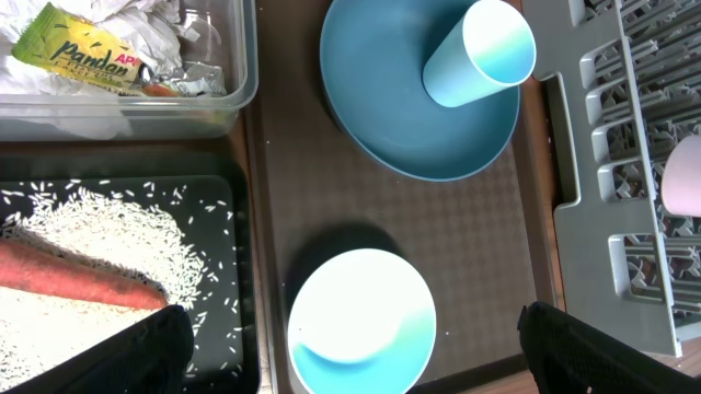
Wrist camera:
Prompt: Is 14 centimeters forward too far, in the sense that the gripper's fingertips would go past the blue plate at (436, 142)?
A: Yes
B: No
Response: B

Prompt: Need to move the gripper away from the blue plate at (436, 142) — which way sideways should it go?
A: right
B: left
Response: B

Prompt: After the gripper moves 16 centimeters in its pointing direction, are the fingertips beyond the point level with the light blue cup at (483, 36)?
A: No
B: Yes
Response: A

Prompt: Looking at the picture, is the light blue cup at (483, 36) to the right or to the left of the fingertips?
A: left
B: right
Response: B

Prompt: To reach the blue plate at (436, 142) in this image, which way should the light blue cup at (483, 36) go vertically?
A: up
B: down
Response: B

